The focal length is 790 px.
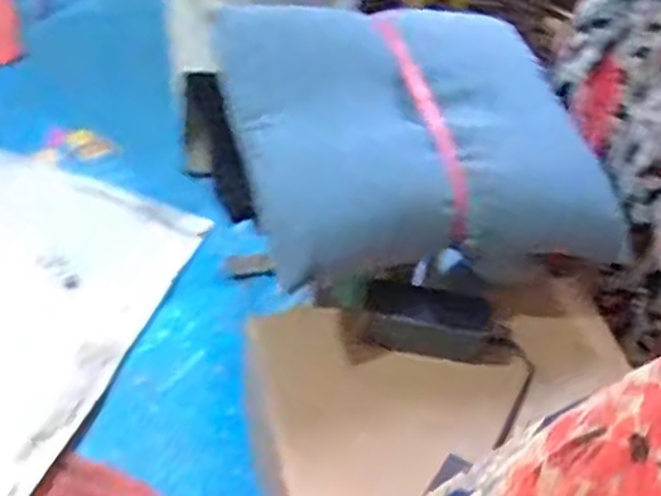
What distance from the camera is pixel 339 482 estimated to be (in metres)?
0.744

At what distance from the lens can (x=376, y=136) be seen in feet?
2.648

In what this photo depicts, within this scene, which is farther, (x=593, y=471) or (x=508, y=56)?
(x=508, y=56)

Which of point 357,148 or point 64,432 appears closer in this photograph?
point 357,148

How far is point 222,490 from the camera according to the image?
2.933ft

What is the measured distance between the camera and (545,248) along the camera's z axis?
81.9 centimetres

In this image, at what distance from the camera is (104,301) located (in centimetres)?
109.1

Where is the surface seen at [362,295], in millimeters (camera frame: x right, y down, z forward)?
(34, 50, 819)

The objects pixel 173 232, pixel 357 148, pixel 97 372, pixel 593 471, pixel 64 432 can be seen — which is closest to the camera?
pixel 593 471

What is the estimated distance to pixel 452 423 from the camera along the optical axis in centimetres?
80.9

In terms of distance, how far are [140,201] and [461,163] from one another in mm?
615

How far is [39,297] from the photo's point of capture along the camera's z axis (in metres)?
1.086

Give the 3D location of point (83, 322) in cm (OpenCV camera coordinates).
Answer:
(-33.2, 10.1, 106.3)

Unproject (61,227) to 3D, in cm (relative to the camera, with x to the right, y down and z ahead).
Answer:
(-39.4, -2.8, 116.6)

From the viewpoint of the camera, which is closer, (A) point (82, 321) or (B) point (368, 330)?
(B) point (368, 330)

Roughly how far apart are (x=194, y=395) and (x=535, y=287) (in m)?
0.447

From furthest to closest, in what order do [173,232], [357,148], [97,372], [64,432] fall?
[173,232], [97,372], [64,432], [357,148]

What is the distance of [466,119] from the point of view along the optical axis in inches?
32.81

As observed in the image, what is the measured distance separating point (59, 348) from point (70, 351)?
1.4 cm

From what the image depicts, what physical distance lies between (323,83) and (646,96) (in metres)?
0.370

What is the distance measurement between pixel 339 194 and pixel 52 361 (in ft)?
1.552

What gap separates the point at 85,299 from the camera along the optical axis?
3.573 ft

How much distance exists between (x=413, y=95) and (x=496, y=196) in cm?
15.2
